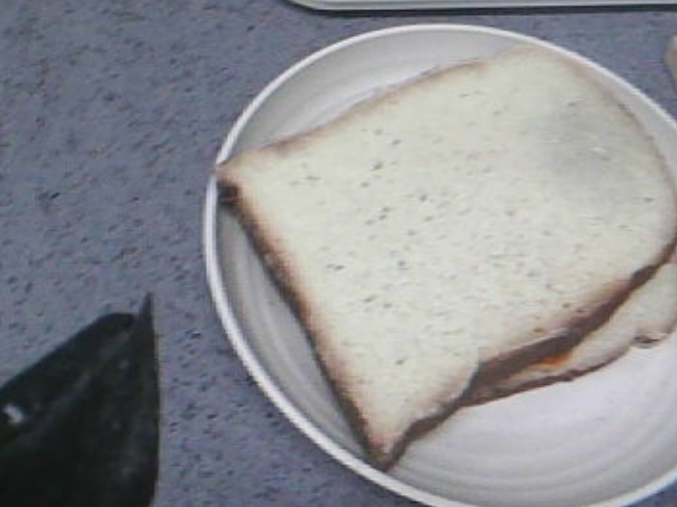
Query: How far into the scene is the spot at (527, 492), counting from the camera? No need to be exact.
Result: Depth: 31 cm.
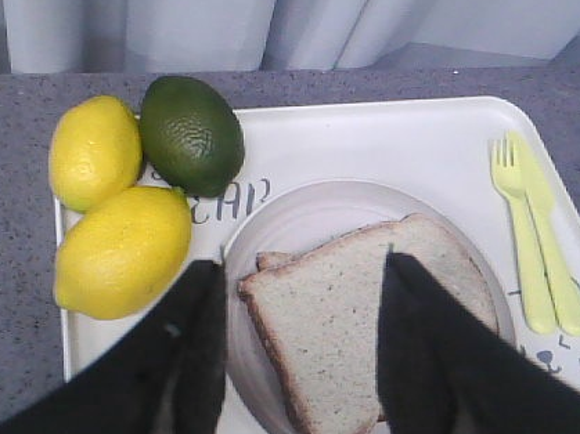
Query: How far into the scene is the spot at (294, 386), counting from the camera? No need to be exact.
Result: Depth: 38 cm.
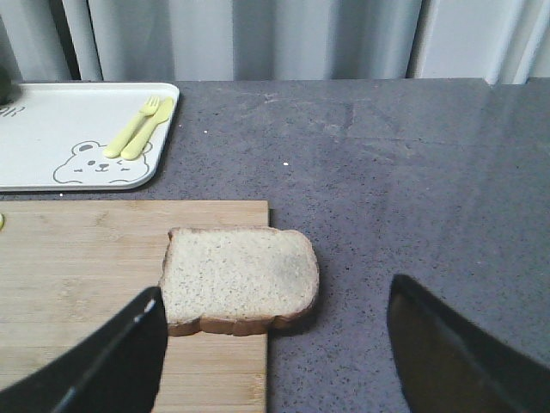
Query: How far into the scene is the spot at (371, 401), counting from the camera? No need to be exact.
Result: Depth: 32 cm.
